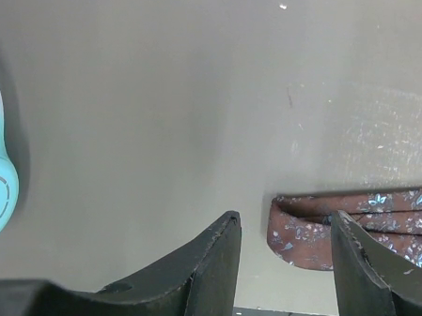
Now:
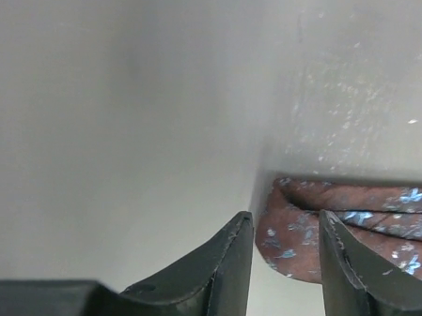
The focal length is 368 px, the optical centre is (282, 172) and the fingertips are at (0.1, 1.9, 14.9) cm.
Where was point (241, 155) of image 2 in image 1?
[254, 182]
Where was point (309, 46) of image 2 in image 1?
[297, 105]
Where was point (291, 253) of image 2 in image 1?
[290, 245]
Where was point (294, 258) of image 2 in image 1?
[292, 249]
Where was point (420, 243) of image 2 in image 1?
[395, 235]
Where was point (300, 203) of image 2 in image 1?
[294, 212]
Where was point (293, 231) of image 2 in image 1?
[288, 230]
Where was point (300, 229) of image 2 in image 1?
[292, 228]
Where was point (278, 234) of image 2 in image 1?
[280, 234]
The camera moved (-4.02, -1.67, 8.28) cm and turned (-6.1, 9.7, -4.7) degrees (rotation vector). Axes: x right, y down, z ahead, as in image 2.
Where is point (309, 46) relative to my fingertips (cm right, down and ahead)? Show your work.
Match in image 1: (297, 105)
Lens distortion: small
Corrected for the turn = (297, 105) rotated by (6.1, -9.7, 4.7) degrees = (241, 62)
Parallax in x = 241 - 309 = -68 px
Pixels from centre = 241 - 282 = -41 px
Depth = (focal length · move right - pixels from centre · move ahead) / parallax = (368 · (-4.02) - (-41) · 8.28) / (-68) = (-1479.36 - (-339.48)) / (-68) = -1139.88 / (-68) = 16.8 cm
Right of the camera = (x - centre x) · depth / focal length = (309 - 282) · 16.8 / 368 = 1.2 cm
Down from the camera = (y - centre y) · depth / focal length = (46 - 172) · 16.8 / 368 = -5.8 cm
From the fingertips = (right, down, depth) - fingertips = (1.2, -5.8, 16.8) - (0.1, 1.9, 14.9) = (1.1, -7.7, 1.9) cm
If I closed now, would that point be between the fingertips? no
